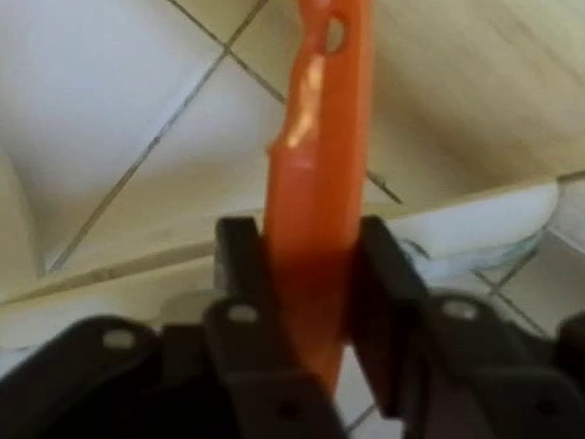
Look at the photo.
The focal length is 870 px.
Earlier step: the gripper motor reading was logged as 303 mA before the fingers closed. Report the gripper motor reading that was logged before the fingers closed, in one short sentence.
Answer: The logged gripper motor reading was 303 mA.
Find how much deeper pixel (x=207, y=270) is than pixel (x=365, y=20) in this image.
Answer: Around 5.7 centimetres.
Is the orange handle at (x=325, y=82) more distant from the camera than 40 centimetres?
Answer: No.
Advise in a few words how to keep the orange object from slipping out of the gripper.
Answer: Keep a firm, steady grip.
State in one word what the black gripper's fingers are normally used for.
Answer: Grasping
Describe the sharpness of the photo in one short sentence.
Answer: The photo is blurry and lacks fine detail.
